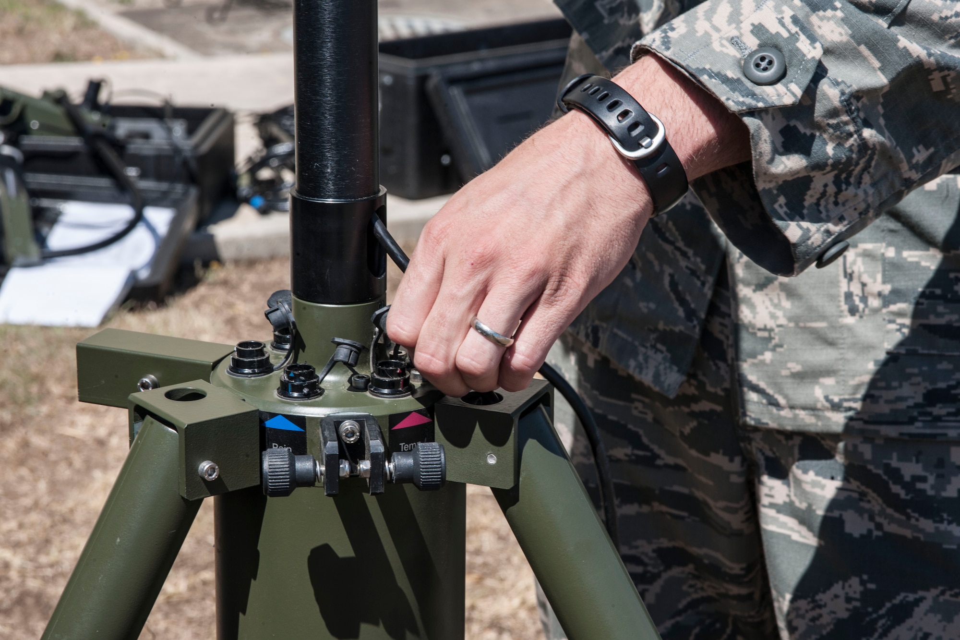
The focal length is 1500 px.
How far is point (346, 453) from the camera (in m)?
0.635
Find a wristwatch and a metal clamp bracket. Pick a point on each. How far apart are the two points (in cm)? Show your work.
Wristwatch: at (630, 135), depth ~ 64.2 cm
Metal clamp bracket: at (204, 434), depth ~ 61.7 cm
Difference across the image ~ 21.7 cm
Depth difference = 64.2 - 61.7 = 2.5 cm
Distance = sqrt(difference across the image**2 + depth difference**2) = sqrt(21.7**2 + 2.5**2) = 21.8 cm
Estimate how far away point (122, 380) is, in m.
0.699
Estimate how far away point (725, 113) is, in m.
0.674
